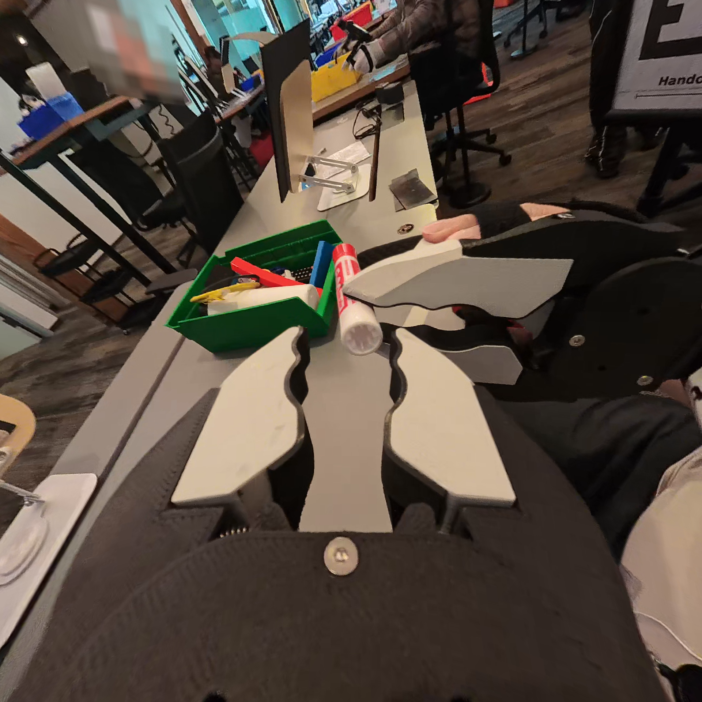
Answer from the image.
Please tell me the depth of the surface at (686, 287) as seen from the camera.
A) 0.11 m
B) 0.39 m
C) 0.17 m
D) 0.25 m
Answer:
A)
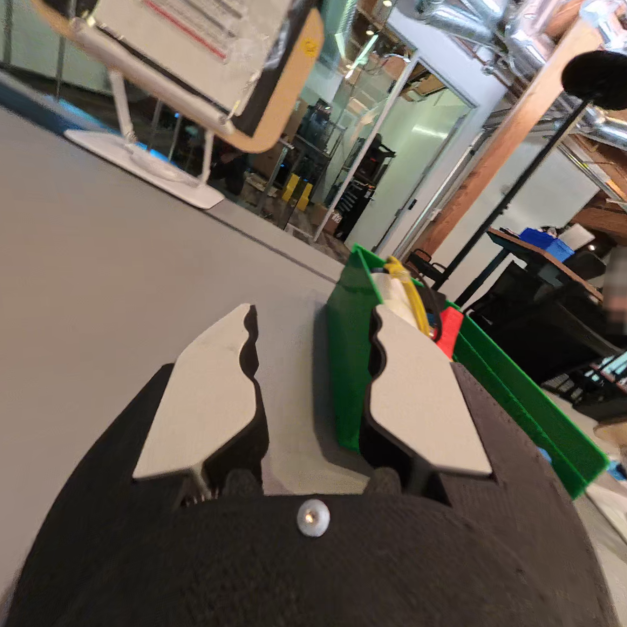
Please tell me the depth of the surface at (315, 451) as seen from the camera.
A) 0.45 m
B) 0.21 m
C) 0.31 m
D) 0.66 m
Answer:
B)
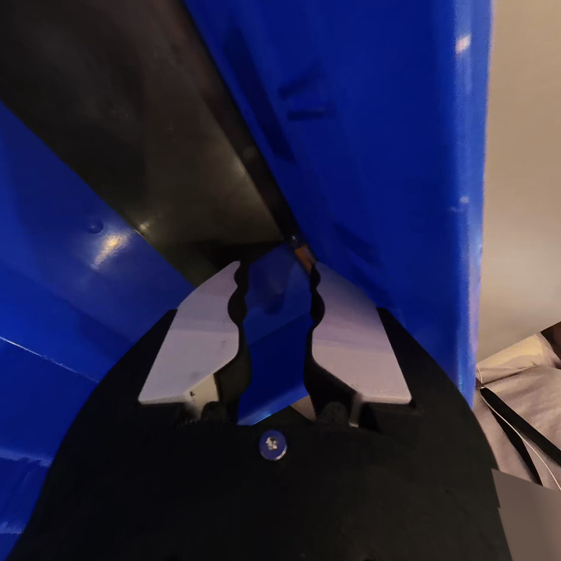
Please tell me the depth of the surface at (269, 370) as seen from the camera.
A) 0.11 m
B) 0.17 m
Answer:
B)
